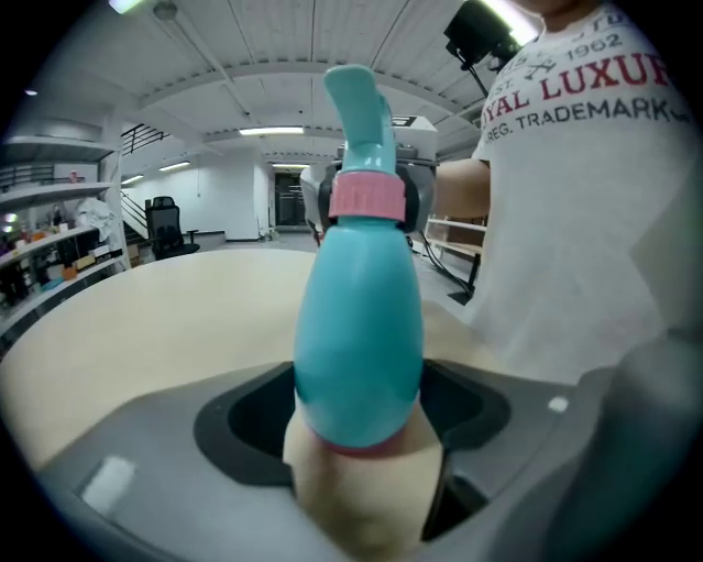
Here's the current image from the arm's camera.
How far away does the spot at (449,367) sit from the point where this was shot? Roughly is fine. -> Around 7cm.
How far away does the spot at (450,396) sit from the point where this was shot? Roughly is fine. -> Around 6cm.
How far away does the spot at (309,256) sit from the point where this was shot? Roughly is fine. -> Around 55cm.
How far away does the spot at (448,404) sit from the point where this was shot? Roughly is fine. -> Around 6cm.
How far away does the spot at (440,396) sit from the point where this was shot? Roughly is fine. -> Around 7cm.
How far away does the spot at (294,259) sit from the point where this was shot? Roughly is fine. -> Around 51cm.
